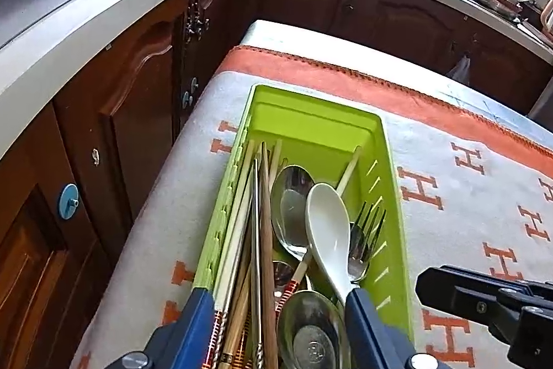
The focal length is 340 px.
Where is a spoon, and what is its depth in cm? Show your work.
Location: (290, 190)
Opposite edges: (286, 250), (294, 165)
Size in the image = √((294 − 286)² + (250 − 165)²) = 85 px
Actual size ≈ 6.1 cm
Depth = focal length × actual size / size in the image = 340 × 6.1 / 85 = 24.4 cm
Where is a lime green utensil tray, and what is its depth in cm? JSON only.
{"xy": [320, 132], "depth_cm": 30.2}
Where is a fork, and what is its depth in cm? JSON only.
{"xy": [366, 225], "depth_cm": 24.7}
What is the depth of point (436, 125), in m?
0.39
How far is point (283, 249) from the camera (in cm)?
22.9
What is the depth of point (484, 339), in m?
0.22
